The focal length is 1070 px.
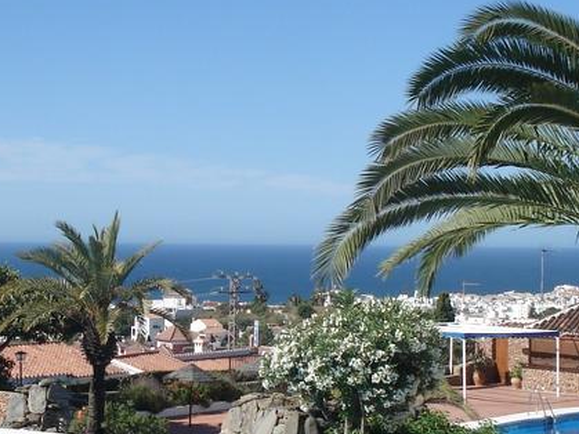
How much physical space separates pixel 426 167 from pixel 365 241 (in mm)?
1200

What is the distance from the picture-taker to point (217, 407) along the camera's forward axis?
3069cm

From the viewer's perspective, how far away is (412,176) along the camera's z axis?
37.5ft

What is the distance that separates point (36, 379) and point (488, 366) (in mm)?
14538

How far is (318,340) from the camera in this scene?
18004 millimetres

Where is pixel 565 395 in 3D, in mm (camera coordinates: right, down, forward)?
(8120, 5288, 32205)

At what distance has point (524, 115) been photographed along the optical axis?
956 cm

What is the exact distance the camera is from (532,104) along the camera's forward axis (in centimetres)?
968

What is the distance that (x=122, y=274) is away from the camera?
2216cm

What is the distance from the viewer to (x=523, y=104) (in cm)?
970

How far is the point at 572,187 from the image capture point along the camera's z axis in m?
10.4

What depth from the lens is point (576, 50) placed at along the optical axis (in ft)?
34.4

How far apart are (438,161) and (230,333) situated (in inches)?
2036

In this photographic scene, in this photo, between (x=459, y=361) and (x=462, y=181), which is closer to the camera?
(x=462, y=181)

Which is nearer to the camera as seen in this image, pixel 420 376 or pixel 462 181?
pixel 462 181

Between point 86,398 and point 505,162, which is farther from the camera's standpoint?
point 86,398

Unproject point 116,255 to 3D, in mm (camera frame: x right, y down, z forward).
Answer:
(-3824, 843, 23558)

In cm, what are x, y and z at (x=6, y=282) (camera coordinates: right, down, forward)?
(-763, 177, 2851)

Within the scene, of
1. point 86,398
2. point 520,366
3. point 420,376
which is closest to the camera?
point 420,376

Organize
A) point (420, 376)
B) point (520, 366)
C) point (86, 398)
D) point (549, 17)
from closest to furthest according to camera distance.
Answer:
point (549, 17) → point (420, 376) → point (86, 398) → point (520, 366)

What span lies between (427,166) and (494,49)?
138 centimetres

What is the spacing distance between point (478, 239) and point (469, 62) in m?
2.04

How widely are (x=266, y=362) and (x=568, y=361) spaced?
1708 centimetres
